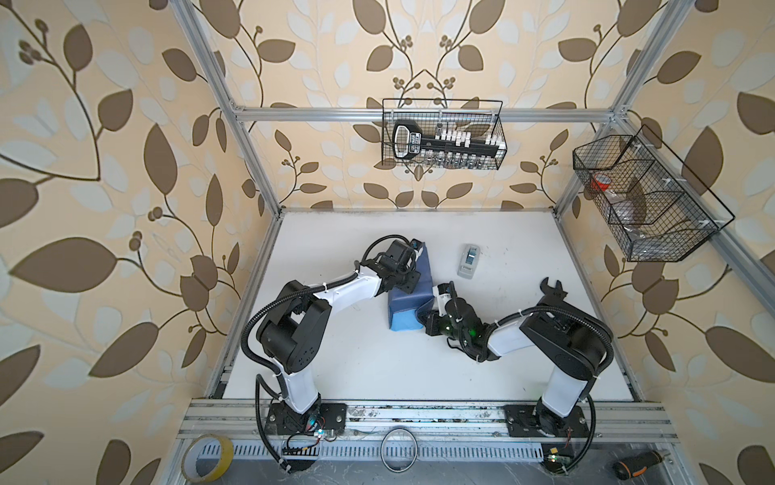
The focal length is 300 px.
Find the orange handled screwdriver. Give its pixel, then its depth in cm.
(629, 467), 66.6 cm
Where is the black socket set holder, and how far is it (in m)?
(447, 146), 0.846 m
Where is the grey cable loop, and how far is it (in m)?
(382, 445), 0.720 m
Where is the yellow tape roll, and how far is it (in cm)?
(206, 458), 71.3 cm
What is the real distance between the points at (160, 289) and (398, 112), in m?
0.778
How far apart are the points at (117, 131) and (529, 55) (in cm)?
98.5
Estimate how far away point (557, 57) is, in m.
0.819
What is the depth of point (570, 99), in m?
0.909
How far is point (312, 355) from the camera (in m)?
0.510
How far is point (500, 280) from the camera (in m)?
1.015
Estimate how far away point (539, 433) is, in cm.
72.9
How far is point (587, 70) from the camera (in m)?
0.843
